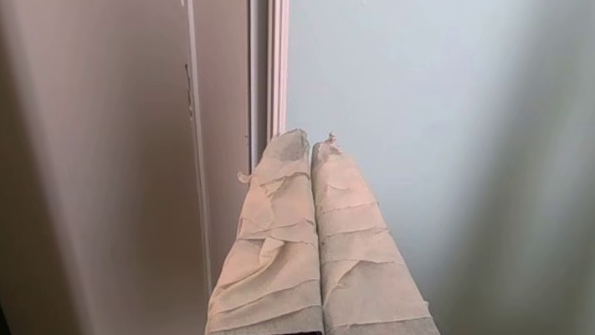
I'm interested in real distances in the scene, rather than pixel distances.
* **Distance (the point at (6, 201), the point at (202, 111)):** 8 inches
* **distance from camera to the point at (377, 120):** 17 inches
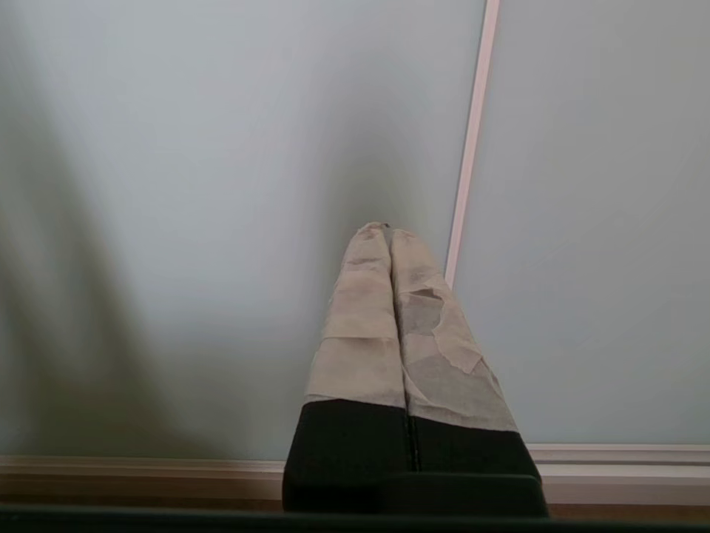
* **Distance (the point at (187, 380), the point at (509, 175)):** 23 inches
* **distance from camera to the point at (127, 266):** 25 inches
